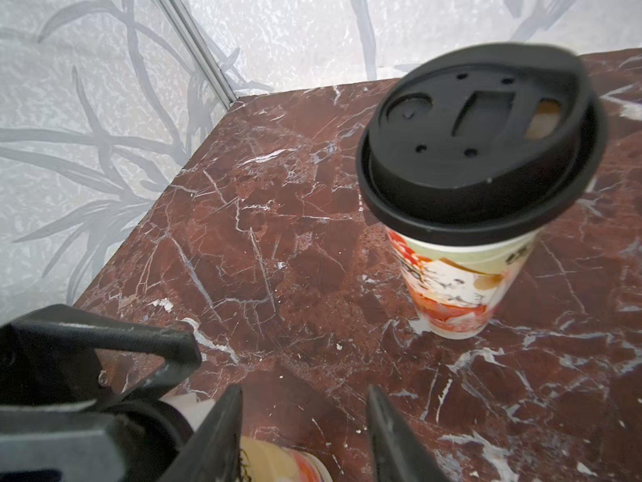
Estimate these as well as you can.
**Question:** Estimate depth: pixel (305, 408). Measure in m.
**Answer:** 0.246

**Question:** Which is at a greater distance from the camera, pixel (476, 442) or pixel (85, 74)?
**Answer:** pixel (85, 74)

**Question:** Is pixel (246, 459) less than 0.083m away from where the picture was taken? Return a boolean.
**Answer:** false

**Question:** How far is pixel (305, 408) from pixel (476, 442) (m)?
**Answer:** 0.134

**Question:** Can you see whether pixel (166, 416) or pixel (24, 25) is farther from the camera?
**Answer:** pixel (24, 25)

